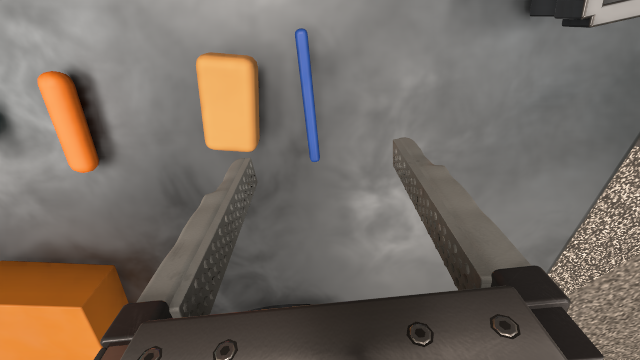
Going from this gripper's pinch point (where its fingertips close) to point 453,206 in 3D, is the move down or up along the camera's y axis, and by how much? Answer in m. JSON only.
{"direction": "down", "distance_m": 0.020}

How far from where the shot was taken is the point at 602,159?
0.960ft

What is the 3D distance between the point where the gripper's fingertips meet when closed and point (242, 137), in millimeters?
103

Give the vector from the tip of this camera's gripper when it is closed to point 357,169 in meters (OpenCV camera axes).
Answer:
(0.036, 0.000, 0.124)

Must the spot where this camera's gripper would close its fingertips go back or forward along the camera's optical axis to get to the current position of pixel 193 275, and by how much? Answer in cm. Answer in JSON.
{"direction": "back", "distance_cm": 7.9}

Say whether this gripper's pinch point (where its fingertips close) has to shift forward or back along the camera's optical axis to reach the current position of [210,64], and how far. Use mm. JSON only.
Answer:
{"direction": "forward", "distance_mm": 46}

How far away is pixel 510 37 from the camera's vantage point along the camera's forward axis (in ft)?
0.770

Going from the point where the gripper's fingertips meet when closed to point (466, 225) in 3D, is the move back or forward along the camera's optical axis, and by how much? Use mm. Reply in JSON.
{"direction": "back", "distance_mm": 77}

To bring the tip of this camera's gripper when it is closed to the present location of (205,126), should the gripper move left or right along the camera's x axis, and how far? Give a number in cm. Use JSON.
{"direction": "left", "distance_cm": 9.6}

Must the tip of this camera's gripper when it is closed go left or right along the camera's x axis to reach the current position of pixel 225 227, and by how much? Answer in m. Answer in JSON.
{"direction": "left", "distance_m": 0.039}

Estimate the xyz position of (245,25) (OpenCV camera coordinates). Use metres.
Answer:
(-0.058, -0.121, 0.226)

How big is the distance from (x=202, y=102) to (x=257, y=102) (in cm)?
4.3

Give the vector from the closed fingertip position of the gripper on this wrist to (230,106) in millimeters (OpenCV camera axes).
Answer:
(-73, -48, 62)

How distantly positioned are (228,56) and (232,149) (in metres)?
0.074

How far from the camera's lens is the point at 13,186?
0.292 meters

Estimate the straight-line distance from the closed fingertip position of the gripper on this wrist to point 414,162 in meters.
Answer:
0.054

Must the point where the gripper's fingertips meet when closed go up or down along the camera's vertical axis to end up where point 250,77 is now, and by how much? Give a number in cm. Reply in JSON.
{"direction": "up", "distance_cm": 6.8}

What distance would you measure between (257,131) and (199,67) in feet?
0.214

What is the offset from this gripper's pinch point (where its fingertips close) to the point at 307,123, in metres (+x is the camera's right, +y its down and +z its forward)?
(-0.013, -0.040, 0.089)

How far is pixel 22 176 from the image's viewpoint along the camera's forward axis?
0.942 ft
